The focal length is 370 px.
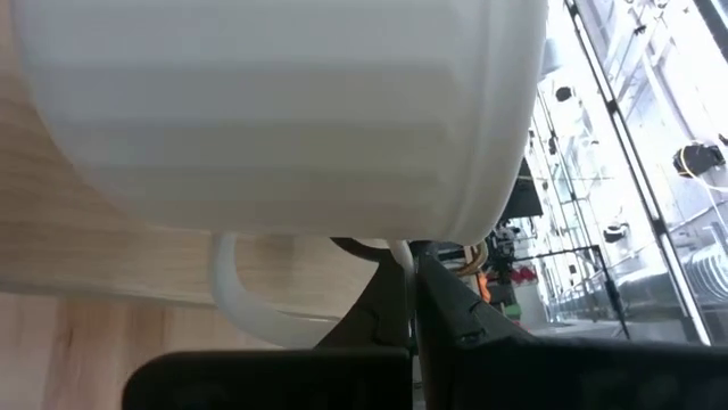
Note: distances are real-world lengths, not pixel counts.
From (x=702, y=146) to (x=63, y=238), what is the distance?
406.0cm

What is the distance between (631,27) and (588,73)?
58.6 cm

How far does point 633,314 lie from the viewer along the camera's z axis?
3.524 m

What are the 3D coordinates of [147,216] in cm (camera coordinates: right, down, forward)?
(-5.1, 0.2, 8.6)

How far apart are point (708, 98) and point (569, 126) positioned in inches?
49.53

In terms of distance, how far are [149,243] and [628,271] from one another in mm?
4405

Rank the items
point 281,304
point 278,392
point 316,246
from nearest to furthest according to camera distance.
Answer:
point 278,392 < point 281,304 < point 316,246

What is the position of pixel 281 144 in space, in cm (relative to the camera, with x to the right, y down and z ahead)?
(-1.6, -1.2, 7.0)

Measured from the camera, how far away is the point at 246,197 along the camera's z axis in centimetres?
7.9

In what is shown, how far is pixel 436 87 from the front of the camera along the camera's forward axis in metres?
0.064

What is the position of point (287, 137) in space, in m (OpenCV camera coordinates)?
(-0.015, -0.013, 0.069)

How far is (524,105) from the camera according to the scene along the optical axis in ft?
0.215

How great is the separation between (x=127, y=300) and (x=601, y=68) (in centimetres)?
483.8

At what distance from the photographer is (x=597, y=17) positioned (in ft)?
12.786

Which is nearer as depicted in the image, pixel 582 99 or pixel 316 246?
pixel 316 246

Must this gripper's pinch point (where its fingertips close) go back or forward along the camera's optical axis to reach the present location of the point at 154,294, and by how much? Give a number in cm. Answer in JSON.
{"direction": "forward", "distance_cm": 1.9}

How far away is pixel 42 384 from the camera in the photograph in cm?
21.3

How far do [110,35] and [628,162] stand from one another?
4.520 m

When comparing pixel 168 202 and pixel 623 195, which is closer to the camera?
pixel 168 202

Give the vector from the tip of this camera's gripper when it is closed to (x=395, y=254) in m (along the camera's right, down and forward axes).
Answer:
(-0.002, -0.006, -0.012)

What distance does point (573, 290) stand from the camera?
3.775 m

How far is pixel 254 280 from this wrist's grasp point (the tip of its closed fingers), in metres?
0.101

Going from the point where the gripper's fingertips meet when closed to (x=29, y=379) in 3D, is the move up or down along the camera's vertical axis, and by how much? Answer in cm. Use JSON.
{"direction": "down", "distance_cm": 8.0}

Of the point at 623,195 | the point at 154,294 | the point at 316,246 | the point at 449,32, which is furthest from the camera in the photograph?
the point at 623,195

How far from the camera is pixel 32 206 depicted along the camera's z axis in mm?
99

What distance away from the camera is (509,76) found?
6.4 centimetres

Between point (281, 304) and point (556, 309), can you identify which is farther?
point (556, 309)
